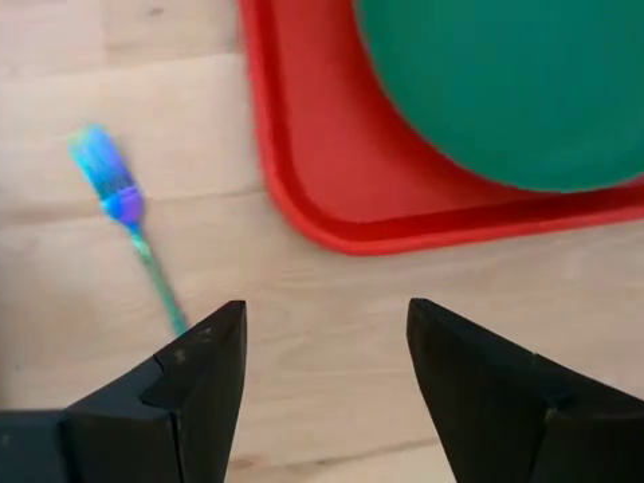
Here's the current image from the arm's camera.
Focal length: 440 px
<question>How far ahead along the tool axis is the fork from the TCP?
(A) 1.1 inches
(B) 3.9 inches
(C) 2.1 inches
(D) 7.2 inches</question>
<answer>(D)</answer>
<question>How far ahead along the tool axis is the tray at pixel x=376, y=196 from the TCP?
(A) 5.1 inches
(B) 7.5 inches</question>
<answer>(B)</answer>
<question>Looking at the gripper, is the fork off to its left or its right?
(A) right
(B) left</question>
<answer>(B)</answer>
